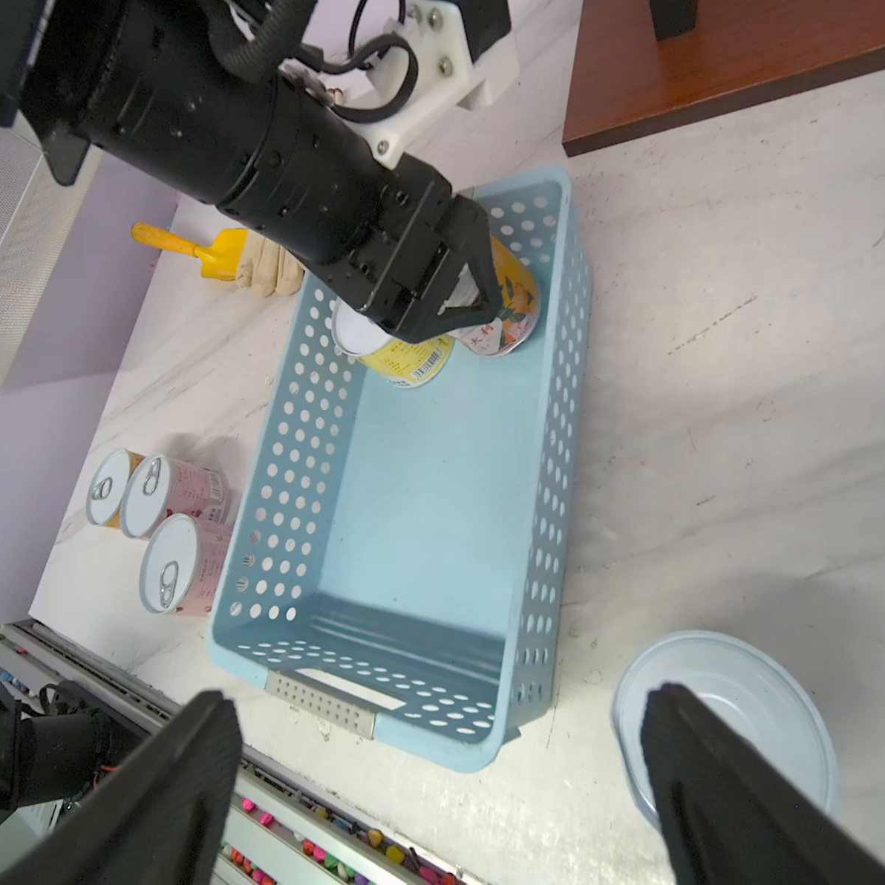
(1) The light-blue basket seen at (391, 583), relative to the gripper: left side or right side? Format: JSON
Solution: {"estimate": "left"}
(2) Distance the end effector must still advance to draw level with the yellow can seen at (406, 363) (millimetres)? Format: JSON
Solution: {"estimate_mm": 290}
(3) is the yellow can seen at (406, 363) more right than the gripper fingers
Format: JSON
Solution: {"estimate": false}
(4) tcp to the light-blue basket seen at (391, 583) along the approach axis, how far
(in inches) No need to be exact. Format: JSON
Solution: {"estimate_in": 8}
